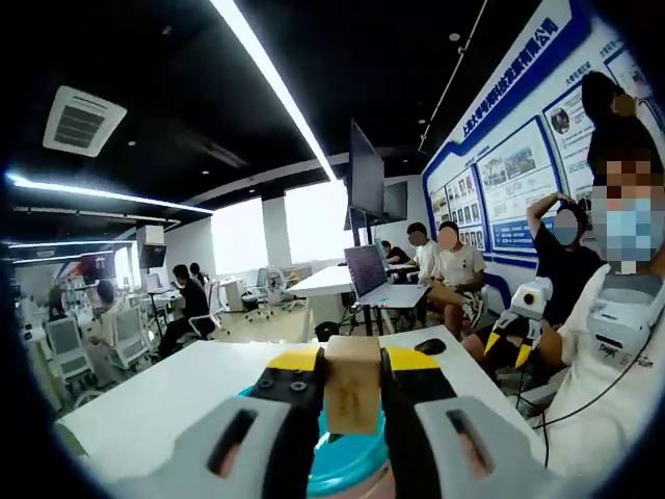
Q: What depth does the camera see the surface at (436, 208) at? Use m.
A: 3.82 m
Q: i need the depth for the surface at (334, 219)
Use m.
A: 4.71 m
Q: Is the camera more than 0.7 m away from the surface at (434, 288)?
A: yes
